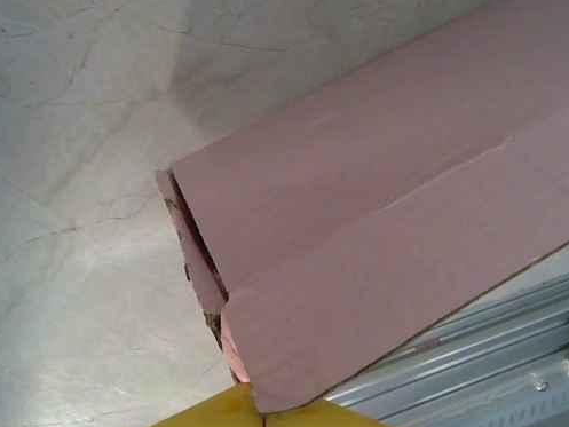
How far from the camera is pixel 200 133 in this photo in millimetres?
220

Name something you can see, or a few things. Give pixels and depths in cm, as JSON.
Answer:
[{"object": "rail", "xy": [497, 345], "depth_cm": 36.0}, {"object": "pink box", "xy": [394, 224], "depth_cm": 10.2}]

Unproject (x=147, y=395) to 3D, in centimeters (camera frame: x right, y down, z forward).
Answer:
(-8.7, 11.6, 27.5)

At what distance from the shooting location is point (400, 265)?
0.313 feet

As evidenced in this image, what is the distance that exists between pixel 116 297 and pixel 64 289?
0.088 feet

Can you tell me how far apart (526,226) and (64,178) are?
0.628 ft

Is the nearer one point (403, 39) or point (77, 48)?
point (77, 48)

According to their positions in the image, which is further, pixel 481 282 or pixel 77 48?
pixel 77 48

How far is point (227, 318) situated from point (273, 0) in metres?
0.163

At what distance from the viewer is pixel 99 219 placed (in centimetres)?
22.1

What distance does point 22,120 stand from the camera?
19.3 cm

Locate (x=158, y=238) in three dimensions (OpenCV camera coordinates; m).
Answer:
(-0.067, 0.013, 0.235)

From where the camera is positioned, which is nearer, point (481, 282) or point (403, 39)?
point (481, 282)

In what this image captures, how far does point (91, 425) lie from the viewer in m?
0.271

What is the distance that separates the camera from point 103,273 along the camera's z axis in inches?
9.17

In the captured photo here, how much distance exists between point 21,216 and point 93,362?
0.098m

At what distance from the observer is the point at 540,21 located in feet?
0.575

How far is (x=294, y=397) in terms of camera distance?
80mm
